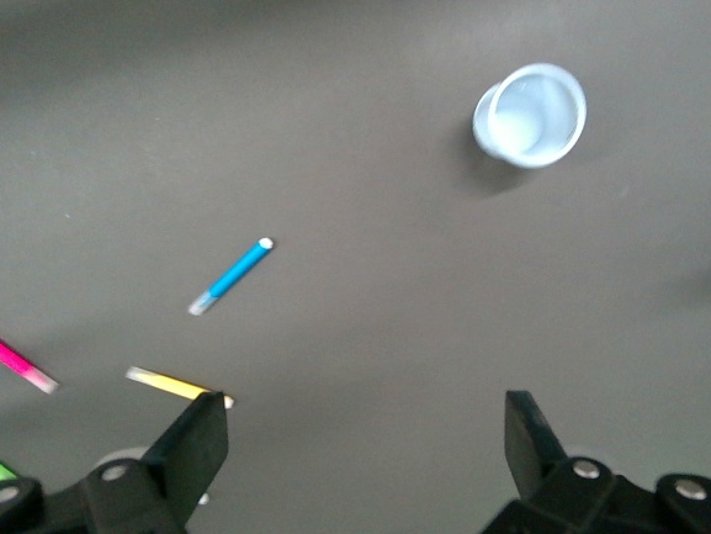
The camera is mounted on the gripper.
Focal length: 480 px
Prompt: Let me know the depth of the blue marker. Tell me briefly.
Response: Depth: 0.572 m.

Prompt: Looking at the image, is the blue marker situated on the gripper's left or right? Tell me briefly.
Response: left

